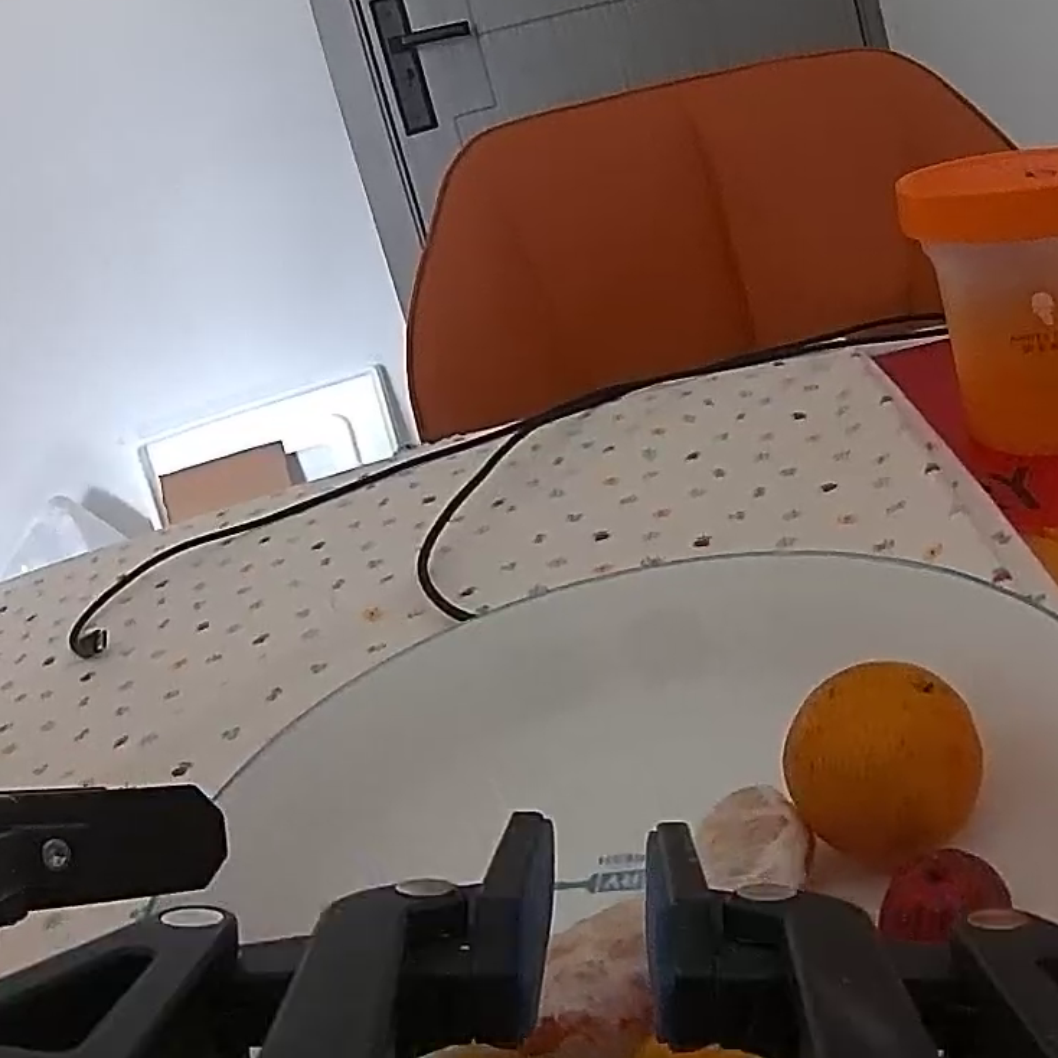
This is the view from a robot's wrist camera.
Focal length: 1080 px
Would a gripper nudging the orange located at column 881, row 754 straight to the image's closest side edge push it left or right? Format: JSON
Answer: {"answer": "right"}
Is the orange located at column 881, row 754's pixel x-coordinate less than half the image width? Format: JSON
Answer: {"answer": "no"}
